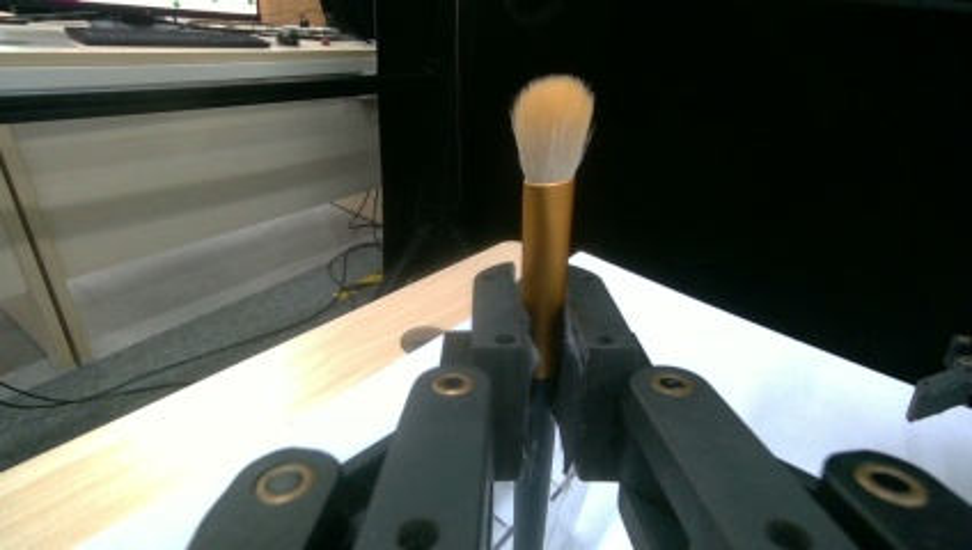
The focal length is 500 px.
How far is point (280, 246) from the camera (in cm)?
184.5
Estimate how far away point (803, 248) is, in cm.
97.2
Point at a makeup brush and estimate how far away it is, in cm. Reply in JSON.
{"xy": [555, 99], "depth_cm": 7.9}
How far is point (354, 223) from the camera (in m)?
2.073
